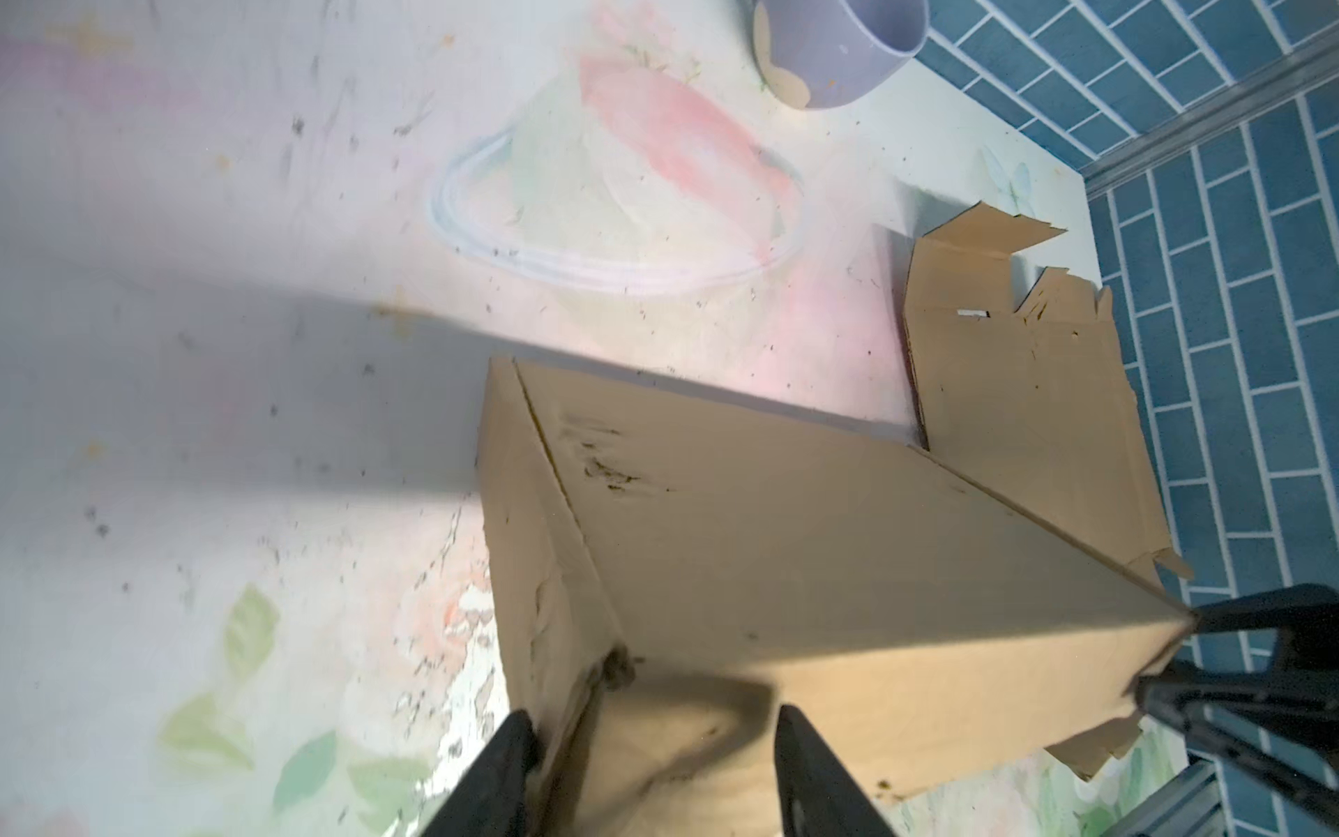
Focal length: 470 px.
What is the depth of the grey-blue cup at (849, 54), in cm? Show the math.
Physical span ≈ 10.6 cm
Endpoints: (755, 54), (914, 54)
Apparent span = 914 - 755 = 159 px
Depth = focal length * physical span / apparent span = 470 * 10.6 / 159 = 31.3 cm
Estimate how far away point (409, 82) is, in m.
0.235
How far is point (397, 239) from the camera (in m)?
0.222
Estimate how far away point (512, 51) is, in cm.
26.4
